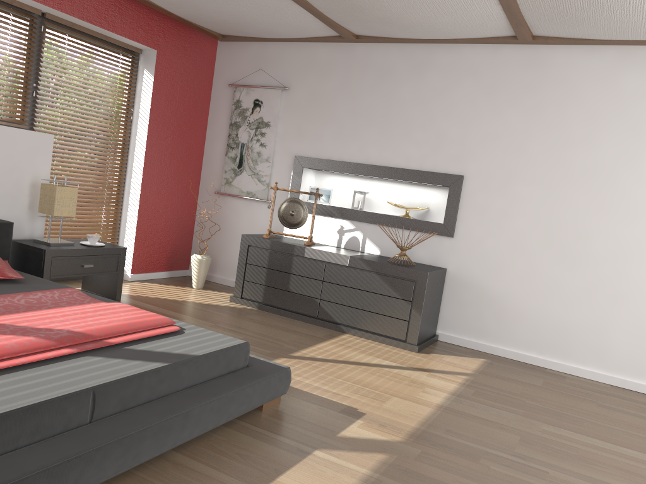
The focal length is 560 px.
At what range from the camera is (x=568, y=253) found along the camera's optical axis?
4183mm

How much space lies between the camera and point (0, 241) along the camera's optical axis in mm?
3715

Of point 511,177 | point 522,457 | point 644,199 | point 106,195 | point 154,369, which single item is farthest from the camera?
point 106,195

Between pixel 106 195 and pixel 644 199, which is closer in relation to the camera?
pixel 644 199

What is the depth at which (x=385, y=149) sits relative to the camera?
15.9 ft

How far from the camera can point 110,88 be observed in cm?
484

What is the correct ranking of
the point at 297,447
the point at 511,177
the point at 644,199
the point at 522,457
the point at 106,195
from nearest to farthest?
the point at 297,447, the point at 522,457, the point at 644,199, the point at 511,177, the point at 106,195

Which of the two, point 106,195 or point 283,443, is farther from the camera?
point 106,195

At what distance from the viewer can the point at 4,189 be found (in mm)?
3878

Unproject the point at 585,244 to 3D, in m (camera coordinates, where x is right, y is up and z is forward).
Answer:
(1.94, -0.02, 4.13)

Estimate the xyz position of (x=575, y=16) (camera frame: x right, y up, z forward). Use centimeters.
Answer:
(151, 135, 335)

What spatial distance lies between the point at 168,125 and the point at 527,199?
327cm

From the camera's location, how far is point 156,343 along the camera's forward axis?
97.3 inches

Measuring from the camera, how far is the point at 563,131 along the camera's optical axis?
4.19 m

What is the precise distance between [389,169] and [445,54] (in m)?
1.04

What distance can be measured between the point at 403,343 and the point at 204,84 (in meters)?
3.27

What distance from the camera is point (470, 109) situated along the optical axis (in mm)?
4505

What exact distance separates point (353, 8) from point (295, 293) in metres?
2.23

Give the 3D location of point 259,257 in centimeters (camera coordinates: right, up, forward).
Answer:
(-54, -13, 480)

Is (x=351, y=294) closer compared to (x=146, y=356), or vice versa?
(x=146, y=356)

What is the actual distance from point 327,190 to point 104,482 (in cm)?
371

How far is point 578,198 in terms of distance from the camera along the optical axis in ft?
13.6

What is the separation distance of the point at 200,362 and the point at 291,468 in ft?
1.92
